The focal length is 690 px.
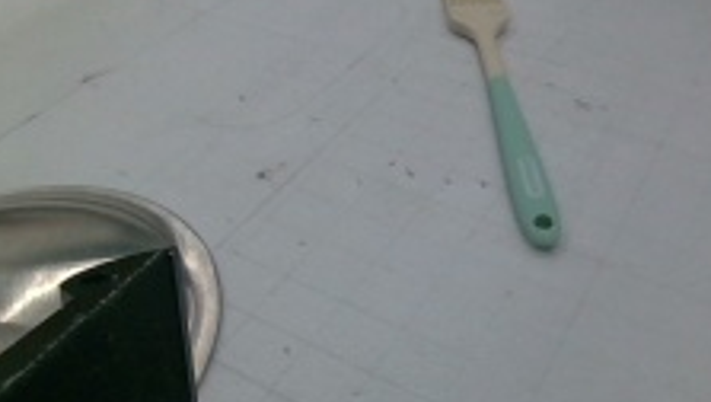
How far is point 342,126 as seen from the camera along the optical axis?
1.017ft

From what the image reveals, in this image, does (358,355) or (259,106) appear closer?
(358,355)

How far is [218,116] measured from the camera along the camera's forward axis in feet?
1.05

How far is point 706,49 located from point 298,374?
0.882ft

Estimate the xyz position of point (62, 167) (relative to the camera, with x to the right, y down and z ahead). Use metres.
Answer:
(-0.117, -0.013, 0.301)

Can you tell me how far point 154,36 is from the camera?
379 millimetres

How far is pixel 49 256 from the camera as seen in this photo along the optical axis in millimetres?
255

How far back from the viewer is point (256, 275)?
9.73 inches

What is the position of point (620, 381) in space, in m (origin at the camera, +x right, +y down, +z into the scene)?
(0.081, 0.055, 0.201)

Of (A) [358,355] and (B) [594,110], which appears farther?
(B) [594,110]

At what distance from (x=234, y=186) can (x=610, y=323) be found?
0.15 m

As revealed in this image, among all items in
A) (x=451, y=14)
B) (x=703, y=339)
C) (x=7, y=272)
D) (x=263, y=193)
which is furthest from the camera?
(x=451, y=14)

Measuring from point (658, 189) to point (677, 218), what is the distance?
0.02 m

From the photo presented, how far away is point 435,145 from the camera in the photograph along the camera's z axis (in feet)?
0.97

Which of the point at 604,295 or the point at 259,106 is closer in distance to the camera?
the point at 604,295

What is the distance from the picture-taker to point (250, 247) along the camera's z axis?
258 millimetres

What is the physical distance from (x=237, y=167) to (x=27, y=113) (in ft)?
0.35

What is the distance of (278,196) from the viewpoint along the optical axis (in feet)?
0.91

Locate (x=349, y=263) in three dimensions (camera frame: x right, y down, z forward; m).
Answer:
(-0.001, 0.022, 0.249)

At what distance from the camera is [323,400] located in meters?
0.21

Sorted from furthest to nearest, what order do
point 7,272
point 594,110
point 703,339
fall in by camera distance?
point 594,110 → point 7,272 → point 703,339

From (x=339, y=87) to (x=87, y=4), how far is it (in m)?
0.17

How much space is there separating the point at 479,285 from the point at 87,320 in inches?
6.85
